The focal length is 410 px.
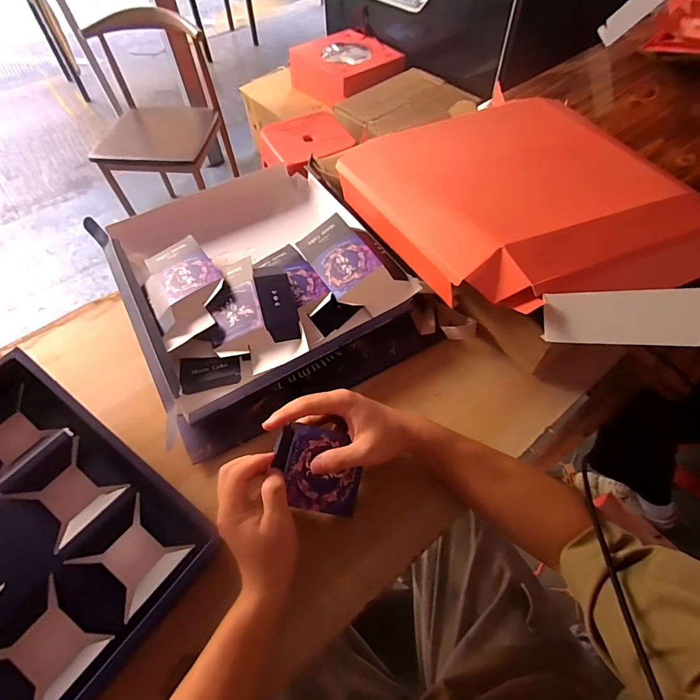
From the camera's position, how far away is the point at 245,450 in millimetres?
527

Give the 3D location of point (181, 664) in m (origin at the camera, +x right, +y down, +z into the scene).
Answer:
(-0.168, 0.315, 0.410)

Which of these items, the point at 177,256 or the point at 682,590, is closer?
the point at 682,590

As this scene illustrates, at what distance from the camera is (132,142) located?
162.0 cm

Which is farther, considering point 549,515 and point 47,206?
point 47,206

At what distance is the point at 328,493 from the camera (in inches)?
17.13

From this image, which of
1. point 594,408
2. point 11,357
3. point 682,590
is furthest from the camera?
point 594,408

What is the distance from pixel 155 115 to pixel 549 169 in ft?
5.609

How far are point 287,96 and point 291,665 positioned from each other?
2.164m

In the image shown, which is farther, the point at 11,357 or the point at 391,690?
the point at 391,690

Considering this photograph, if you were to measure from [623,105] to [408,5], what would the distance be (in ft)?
3.869

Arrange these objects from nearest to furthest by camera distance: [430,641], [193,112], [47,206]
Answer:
[430,641]
[193,112]
[47,206]

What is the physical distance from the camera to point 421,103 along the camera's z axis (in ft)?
5.471

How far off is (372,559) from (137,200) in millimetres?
1981

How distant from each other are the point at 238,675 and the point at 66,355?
0.490 metres

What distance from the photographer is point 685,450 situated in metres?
1.434

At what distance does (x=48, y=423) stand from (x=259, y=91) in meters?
1.998

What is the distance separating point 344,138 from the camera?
145.9cm

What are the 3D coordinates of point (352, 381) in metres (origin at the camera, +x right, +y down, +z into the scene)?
(0.003, 0.044, 0.583)

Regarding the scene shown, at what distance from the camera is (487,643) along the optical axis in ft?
1.859

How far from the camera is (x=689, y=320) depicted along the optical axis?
41.1cm

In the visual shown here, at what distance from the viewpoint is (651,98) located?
1020mm

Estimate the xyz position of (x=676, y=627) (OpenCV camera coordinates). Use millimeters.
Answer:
(257, 219, 323)
